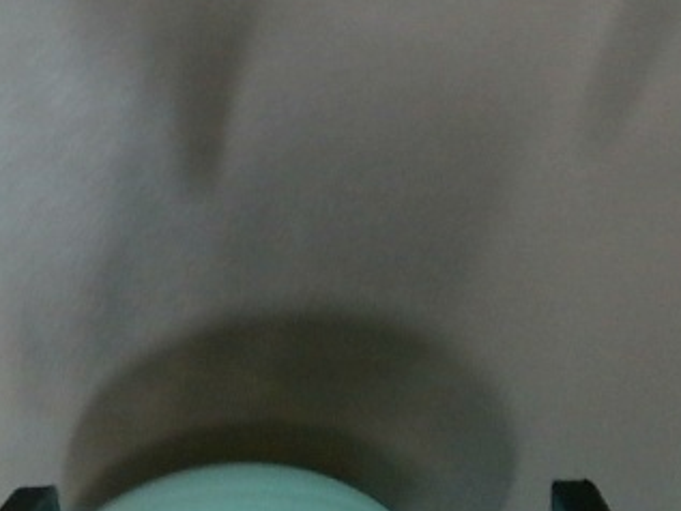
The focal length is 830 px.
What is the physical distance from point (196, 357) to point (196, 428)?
25mm

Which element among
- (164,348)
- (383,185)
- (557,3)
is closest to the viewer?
(557,3)

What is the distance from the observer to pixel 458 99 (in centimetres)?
18.9

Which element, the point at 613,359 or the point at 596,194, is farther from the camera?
the point at 613,359

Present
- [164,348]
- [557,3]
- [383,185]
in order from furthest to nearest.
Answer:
[164,348], [383,185], [557,3]

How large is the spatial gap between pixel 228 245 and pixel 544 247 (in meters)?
0.081

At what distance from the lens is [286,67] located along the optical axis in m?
0.181

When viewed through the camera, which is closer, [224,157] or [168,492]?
[224,157]

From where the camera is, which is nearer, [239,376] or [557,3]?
[557,3]

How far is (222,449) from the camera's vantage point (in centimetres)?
24.4

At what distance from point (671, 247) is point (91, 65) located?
15.2cm

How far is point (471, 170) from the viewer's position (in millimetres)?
200

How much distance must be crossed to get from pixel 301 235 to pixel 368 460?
8.2 cm

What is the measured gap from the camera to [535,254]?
215 millimetres

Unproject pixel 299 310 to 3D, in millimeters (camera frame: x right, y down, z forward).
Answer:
(-11, 14, 219)

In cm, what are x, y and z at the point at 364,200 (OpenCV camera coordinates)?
(0.6, -1.4, 20.2)

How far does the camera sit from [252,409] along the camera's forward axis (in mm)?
236

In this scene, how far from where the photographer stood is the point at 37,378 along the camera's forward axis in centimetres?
22.2

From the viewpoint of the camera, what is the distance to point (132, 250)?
0.668 feet

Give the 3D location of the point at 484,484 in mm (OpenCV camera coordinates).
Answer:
(45, 71, 263)

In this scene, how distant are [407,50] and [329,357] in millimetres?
88

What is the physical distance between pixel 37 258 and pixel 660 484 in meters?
0.203

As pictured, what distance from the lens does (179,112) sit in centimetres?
18.5
